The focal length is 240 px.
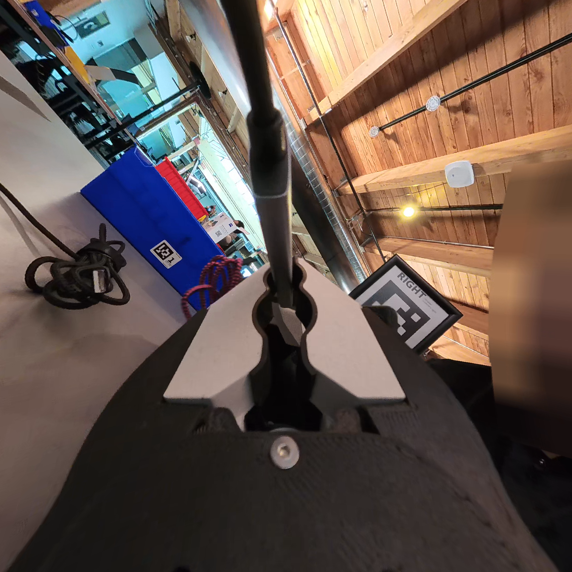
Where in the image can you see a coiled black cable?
[77, 275]

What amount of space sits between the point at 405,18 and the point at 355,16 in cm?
66.3

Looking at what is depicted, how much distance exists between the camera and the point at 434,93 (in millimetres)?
2441

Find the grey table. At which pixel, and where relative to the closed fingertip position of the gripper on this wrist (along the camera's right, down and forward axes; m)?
(46, 356), offset (-0.130, 0.054, -0.021)

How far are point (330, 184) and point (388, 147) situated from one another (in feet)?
4.21

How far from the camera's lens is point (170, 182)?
1.56m

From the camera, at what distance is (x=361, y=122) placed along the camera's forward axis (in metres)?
3.42

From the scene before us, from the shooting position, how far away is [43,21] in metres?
2.07

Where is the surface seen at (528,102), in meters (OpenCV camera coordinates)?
(1.955, -1.483, 1.938)

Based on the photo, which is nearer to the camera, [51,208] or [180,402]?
[180,402]

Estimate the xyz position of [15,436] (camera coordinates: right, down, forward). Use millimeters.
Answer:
(-108, 60, 96)

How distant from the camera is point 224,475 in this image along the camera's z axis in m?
0.05

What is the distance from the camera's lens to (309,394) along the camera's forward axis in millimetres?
73

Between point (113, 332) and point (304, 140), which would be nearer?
point (113, 332)

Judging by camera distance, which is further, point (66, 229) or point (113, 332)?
point (66, 229)

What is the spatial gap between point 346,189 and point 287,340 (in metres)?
4.36

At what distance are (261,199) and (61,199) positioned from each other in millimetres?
327

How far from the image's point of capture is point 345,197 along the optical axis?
4539 millimetres

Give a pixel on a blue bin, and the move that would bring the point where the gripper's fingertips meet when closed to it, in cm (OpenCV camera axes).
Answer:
(145, 213), offset (-21.3, -9.4, 21.3)

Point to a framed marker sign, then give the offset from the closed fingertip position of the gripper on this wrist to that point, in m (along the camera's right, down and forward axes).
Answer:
(405, 309), offset (0.340, 0.083, 0.530)

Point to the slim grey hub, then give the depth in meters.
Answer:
(273, 198), 0.071 meters

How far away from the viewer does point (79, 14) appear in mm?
4716
